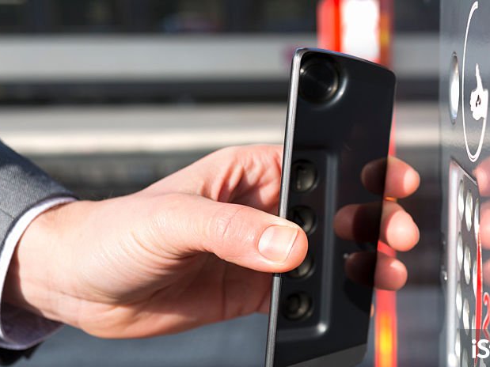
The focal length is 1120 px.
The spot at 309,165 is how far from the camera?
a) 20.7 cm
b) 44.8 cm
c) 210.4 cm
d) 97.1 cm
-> b
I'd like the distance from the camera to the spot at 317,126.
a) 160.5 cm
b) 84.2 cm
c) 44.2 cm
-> c
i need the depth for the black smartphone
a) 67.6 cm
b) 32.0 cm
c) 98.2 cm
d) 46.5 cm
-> d
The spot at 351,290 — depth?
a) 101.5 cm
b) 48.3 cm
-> b
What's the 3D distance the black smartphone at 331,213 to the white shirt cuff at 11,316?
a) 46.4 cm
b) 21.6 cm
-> b
